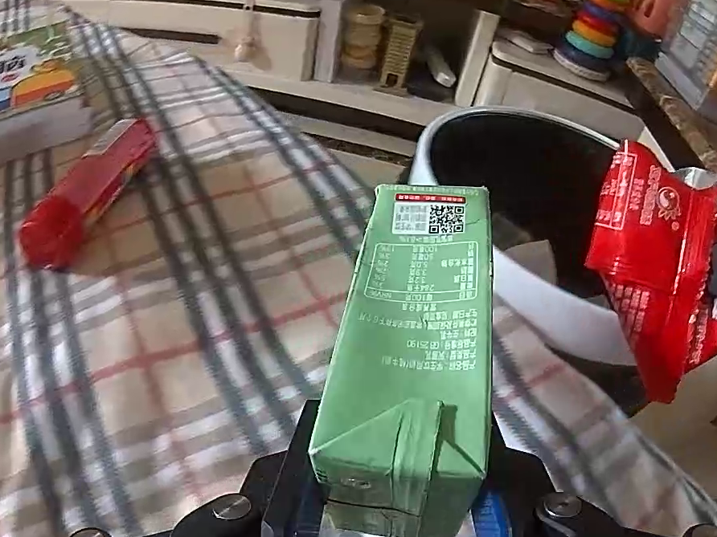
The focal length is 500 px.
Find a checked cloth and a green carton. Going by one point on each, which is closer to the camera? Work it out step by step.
Checked cloth: pixel (115, 366), depth ~ 16.6 cm
Green carton: pixel (400, 427), depth ~ 8.8 cm
Compare the depths: 8.8 < 16.6
Answer: green carton
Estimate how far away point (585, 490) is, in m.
0.170
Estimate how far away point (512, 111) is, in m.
0.333
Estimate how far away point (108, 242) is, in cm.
20.4
